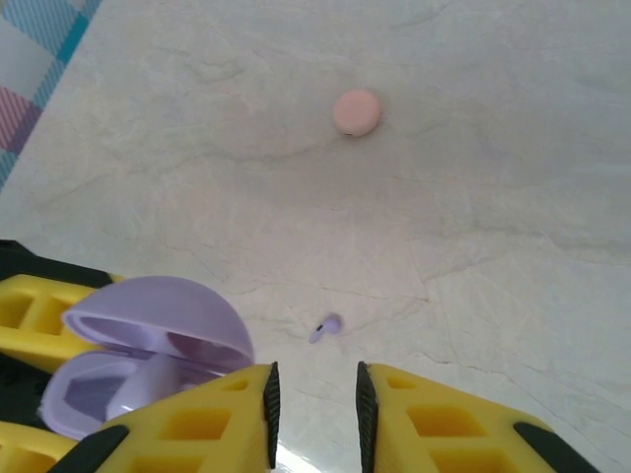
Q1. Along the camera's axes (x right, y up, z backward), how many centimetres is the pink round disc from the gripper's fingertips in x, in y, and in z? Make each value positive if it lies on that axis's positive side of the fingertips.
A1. [4.7, 16.7, -30.4]

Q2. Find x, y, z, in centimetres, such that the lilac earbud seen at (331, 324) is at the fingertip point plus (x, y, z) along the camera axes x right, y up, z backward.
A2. [1.8, -4.7, -27.3]

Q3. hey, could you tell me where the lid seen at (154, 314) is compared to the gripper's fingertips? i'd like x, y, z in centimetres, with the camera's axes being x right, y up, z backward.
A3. [-3.7, 1.8, 0.5]

